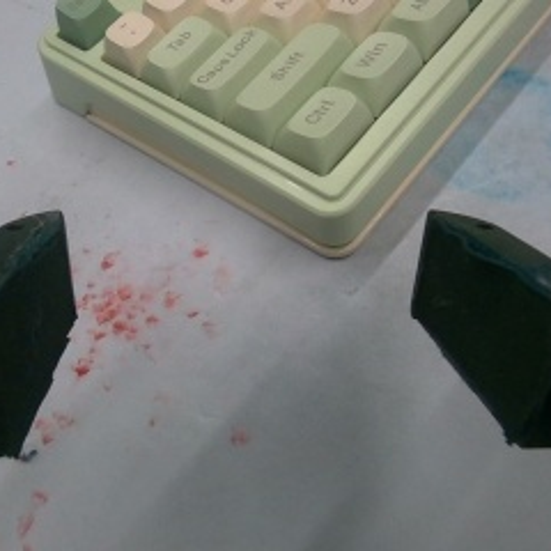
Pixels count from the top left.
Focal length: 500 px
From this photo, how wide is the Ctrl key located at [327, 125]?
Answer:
Edge to edge, the Ctrl key located at [327, 125] spans 2.2 centimetres.
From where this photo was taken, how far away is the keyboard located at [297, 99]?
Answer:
The distance from the camera to the keyboard located at [297, 99] comes out to 13.8 centimetres.
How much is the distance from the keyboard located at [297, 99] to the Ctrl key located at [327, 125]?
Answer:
Taking depth into account, the keyboard located at [297, 99] and the Ctrl key located at [327, 125] are 1.5 centimetres apart.
